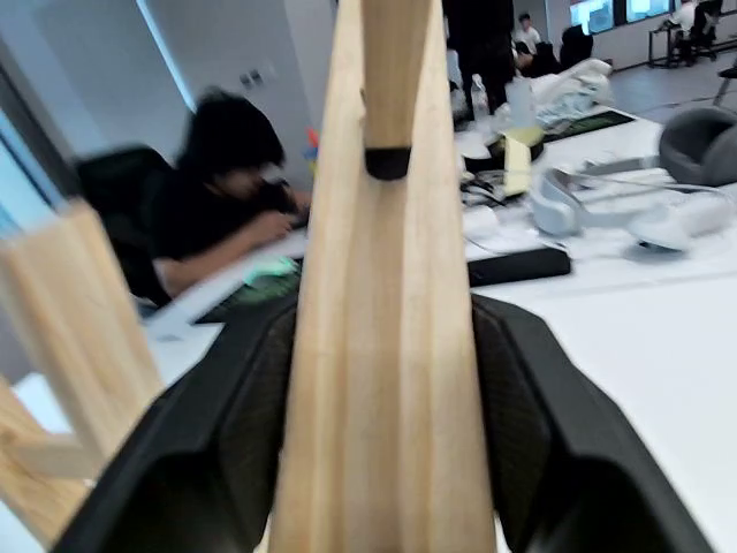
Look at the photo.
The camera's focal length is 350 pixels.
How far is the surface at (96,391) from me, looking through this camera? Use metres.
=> 0.153 metres.
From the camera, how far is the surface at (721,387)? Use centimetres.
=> 24.1 centimetres.
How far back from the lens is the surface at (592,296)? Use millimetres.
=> 380 millimetres.
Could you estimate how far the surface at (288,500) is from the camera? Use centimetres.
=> 7.1 centimetres.
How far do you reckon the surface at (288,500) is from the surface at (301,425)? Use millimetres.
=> 14 millimetres.
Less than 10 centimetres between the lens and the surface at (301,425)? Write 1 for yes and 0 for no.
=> 1
